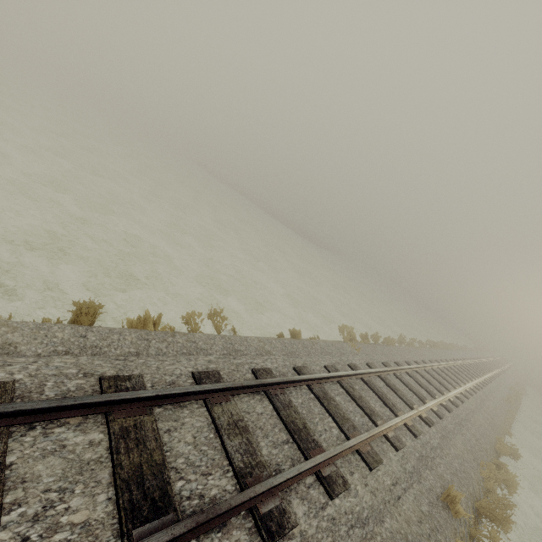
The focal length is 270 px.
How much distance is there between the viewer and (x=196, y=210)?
21.9 metres

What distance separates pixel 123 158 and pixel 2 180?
16.1 m

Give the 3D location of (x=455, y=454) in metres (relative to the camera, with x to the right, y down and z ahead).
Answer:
(5.29, 5.27, 7.79)

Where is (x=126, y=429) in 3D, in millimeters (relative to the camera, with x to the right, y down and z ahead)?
(-1727, 1900, 3242)

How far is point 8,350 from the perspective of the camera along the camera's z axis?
3.50 meters

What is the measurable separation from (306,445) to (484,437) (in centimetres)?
1010

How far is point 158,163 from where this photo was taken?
34250 mm

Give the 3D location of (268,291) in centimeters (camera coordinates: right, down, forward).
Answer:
(-11, 108, 1415)

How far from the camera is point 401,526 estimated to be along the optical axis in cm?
452

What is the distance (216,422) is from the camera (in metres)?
4.03

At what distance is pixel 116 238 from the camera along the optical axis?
10453 mm

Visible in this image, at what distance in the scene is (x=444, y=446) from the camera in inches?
306

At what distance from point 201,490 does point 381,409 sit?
5807mm

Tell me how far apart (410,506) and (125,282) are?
28.6ft

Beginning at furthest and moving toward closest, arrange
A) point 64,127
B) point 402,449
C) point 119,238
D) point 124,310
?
point 64,127, point 119,238, point 124,310, point 402,449

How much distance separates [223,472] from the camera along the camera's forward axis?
350 cm

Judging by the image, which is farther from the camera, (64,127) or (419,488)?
(64,127)

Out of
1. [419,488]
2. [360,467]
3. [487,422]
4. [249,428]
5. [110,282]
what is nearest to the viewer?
[249,428]

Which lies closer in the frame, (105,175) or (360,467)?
(360,467)

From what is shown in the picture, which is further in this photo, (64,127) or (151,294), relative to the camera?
(64,127)
